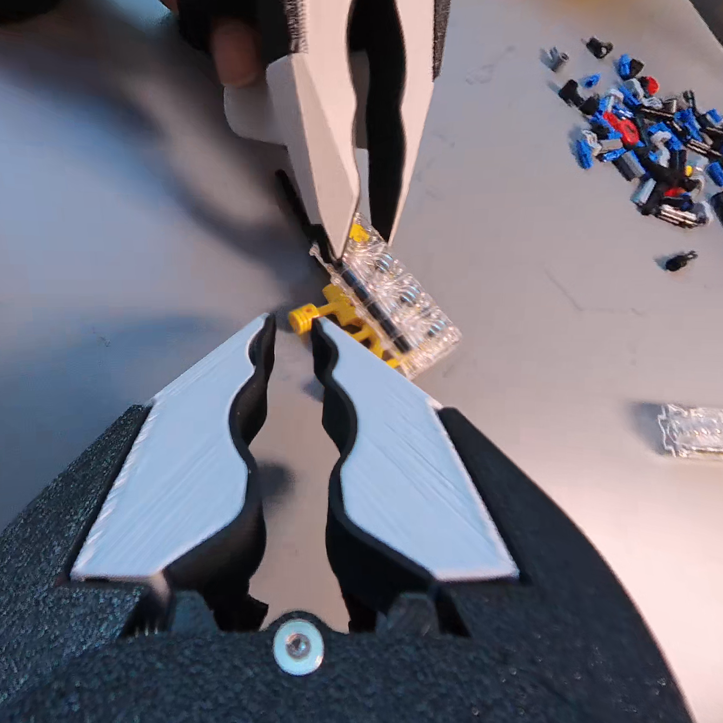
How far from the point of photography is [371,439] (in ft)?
0.29

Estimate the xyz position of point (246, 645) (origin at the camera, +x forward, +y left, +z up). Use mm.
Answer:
(50, 14, -34)

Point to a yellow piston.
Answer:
(302, 318)

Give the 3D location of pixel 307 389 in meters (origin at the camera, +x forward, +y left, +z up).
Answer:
(0.169, 0.022, -0.011)

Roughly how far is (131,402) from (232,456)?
0.274ft

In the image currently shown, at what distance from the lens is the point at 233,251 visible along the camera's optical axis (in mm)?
176

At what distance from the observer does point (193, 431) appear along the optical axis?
85 millimetres

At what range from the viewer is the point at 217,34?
138mm

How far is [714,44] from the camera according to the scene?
38.8 cm

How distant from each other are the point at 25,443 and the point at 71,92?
0.487 ft

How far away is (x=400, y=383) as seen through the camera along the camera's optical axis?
10.7 centimetres

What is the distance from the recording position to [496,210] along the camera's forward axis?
9.46 inches

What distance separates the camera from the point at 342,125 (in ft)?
0.46
